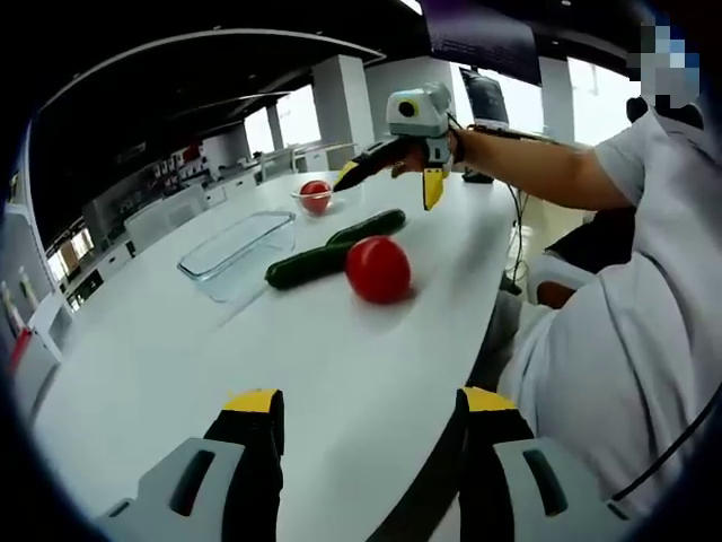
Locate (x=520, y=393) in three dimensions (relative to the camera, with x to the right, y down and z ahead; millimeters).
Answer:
(152, 119, 180)

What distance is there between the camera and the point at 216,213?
0.796 metres

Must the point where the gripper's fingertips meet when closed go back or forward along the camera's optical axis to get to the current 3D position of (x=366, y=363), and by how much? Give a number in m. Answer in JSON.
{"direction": "forward", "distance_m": 0.066}

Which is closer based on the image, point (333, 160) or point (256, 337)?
point (256, 337)

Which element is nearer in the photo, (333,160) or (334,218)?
(334,218)

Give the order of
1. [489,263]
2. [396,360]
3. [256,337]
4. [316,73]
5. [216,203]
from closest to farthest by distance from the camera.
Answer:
[396,360]
[256,337]
[489,263]
[216,203]
[316,73]

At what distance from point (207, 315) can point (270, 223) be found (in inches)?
7.43

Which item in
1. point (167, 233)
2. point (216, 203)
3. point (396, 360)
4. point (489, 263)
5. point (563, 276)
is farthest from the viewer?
point (216, 203)

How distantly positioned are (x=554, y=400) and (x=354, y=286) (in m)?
0.221

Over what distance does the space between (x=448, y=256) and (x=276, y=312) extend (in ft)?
0.741

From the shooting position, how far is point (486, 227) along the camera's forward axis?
0.361 metres

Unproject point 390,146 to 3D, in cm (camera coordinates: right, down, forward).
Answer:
(3.1, -17.8, 29.7)

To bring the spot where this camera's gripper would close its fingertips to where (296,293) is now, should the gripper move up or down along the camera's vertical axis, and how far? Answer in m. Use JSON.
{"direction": "up", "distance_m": 0.027}

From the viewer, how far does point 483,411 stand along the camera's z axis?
0.264 ft

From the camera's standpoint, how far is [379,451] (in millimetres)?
126

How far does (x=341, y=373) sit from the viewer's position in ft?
0.606

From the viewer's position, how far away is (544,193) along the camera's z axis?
0.983 ft

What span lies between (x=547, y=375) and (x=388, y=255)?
8.04 inches

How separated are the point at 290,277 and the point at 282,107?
665.4 cm

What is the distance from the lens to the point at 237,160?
5403 mm

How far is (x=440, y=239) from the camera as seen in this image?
344mm

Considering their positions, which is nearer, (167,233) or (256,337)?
(256,337)

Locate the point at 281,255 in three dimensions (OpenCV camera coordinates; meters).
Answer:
(-0.144, -0.031, 0.375)

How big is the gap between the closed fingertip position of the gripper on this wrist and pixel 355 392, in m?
0.060

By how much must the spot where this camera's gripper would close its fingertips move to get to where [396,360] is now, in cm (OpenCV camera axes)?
(2.6, 2.1, 6.4)

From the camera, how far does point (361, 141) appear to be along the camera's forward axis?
395.8cm

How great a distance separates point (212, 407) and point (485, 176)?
74.4cm
